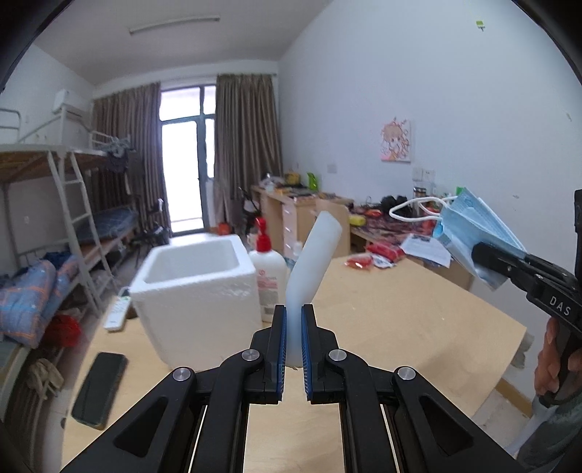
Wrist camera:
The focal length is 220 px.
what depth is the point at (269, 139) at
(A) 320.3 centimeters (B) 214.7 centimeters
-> (A) 320.3 centimeters
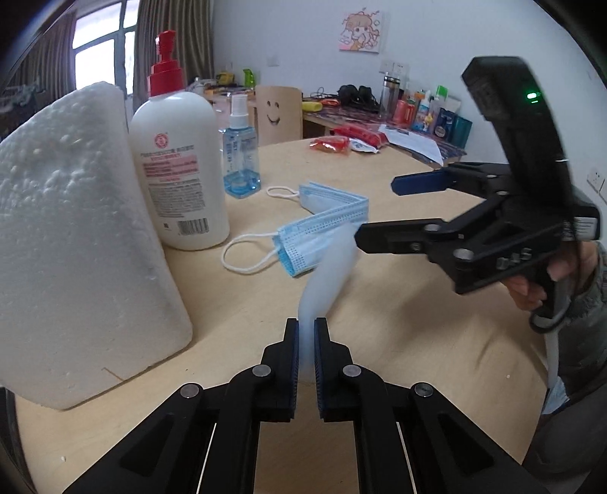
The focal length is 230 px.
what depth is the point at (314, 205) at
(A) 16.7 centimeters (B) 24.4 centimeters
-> (B) 24.4 centimeters
